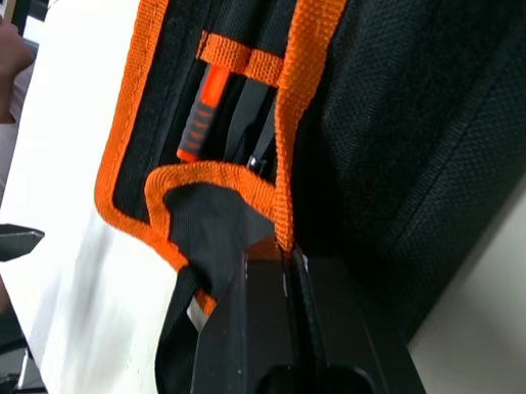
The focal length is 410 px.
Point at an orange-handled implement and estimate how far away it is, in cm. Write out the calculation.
Location: (201, 115)
Edge pixels: (185, 162), (219, 68)
Size in the image = sqrt((219 - 185)**2 + (162 - 68)**2) = 100 px
True size ~ 3.4 cm
Distance = focal length * true size / size in the image = 410 * 3.4 / 100 = 13.9 cm
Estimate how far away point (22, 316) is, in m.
0.436
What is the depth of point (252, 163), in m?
0.126
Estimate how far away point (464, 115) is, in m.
0.077
